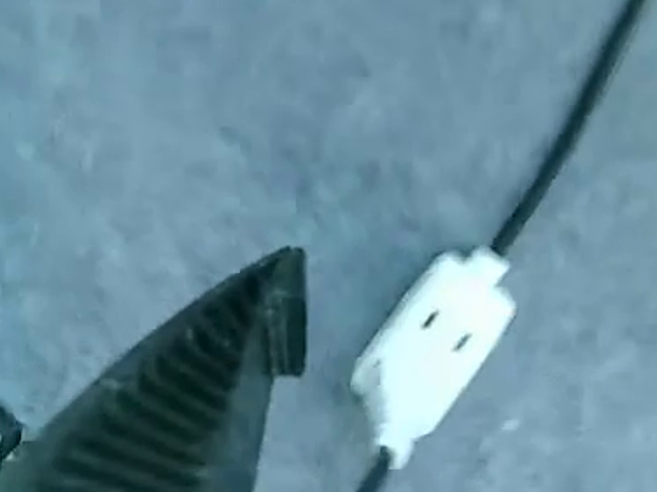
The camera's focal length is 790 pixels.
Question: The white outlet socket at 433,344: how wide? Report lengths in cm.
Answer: 3.0 centimeters

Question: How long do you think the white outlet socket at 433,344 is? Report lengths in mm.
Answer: 66 millimeters

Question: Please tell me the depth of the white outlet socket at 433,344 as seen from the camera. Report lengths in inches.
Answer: 9.3 inches

